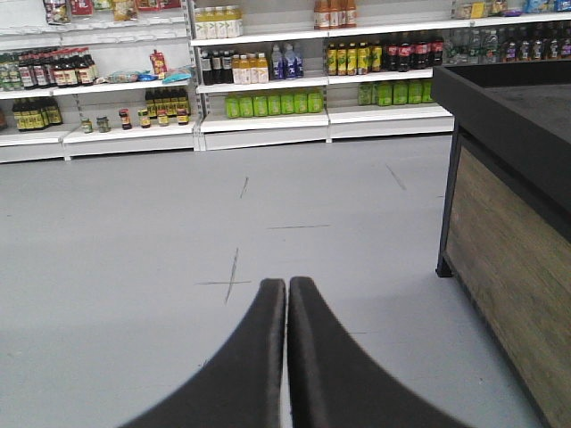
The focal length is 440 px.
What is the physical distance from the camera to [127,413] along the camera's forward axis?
1198 millimetres

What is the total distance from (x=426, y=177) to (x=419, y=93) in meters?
0.99

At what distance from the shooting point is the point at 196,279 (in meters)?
1.73

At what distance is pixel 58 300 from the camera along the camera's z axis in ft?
5.47

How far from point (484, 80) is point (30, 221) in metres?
2.17

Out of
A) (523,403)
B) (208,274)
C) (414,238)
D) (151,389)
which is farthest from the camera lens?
(414,238)

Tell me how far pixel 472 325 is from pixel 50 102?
322.6cm

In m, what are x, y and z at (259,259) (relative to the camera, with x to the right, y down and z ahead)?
(-0.098, 0.241, 1.822)

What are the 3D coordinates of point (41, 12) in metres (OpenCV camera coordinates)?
(-1.673, -1.317, 3.086)

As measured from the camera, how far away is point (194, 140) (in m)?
3.08

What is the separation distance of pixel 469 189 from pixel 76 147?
2680 millimetres

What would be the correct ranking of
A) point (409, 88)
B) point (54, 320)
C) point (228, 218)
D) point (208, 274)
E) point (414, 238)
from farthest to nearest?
point (409, 88)
point (228, 218)
point (414, 238)
point (208, 274)
point (54, 320)

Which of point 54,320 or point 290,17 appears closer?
point 54,320

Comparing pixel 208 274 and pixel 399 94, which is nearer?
pixel 208 274

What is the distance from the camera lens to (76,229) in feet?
7.12

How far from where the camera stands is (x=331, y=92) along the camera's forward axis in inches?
131.33

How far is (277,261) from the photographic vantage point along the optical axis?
1799mm

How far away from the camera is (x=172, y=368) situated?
52.35 inches

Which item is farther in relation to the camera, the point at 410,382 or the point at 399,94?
the point at 399,94

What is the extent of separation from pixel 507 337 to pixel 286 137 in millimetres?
2170

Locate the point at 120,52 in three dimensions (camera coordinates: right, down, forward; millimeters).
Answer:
(-1178, -1094, 3235)

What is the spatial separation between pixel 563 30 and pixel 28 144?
3696 mm

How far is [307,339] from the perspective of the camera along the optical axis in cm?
8.6
